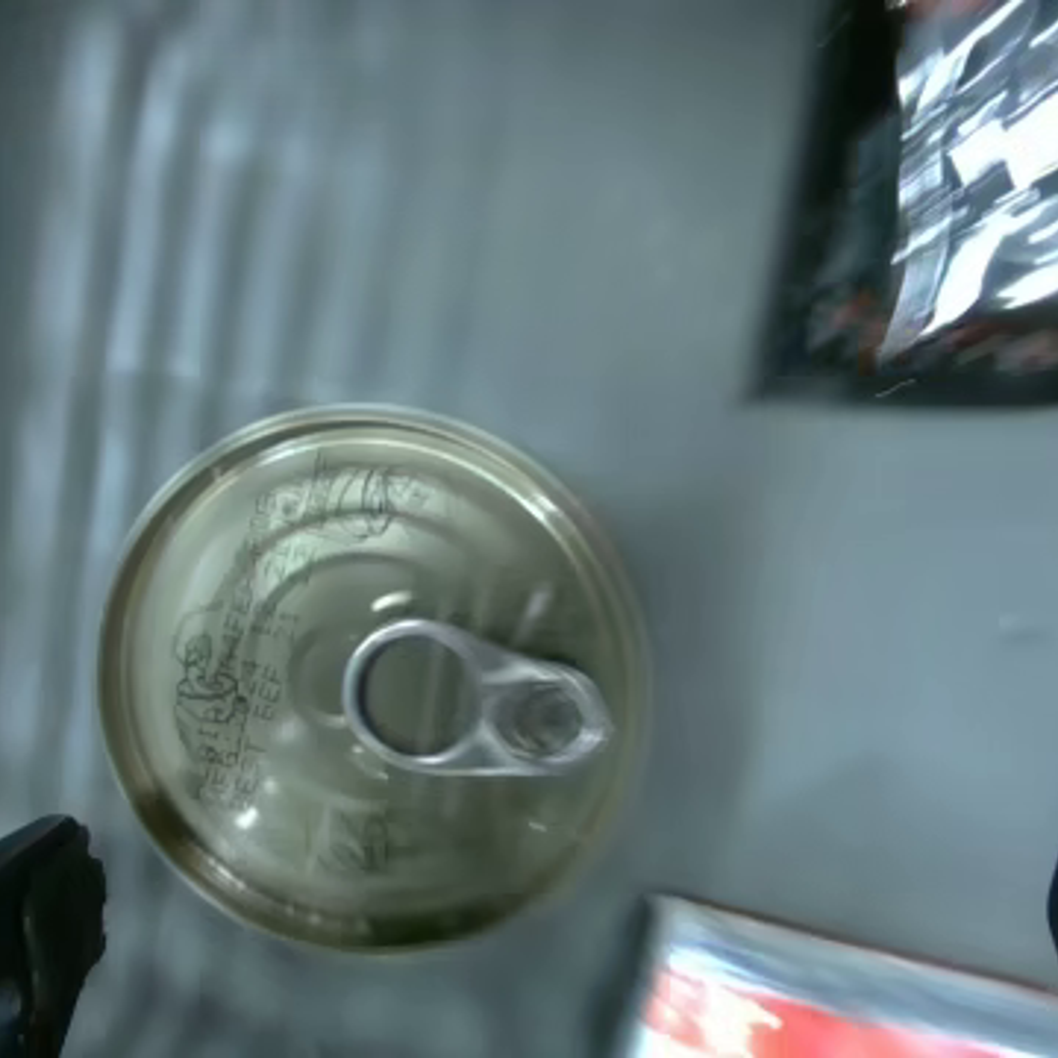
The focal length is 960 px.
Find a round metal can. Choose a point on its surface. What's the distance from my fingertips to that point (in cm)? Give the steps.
Where the fingertips would meet: pixel (568, 868), depth ~ 9.5 cm
Round metal can: pixel (357, 518), depth ~ 16.3 cm
Forward = object depth - fingertip depth = 16.3 - 9.5 = 6.8 cm
Right of the fingertips ~ -3.7 cm
Down from the fingertips ~ -3.6 cm
Straight-line distance = sqrt(forward**2 + right**2 + down**2) = sqrt(6.8**2 + (-3.7)**2 + (-3.6)**2) = 8.5 cm
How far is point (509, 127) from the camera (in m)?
0.157
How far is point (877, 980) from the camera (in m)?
0.164
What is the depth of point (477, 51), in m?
0.156
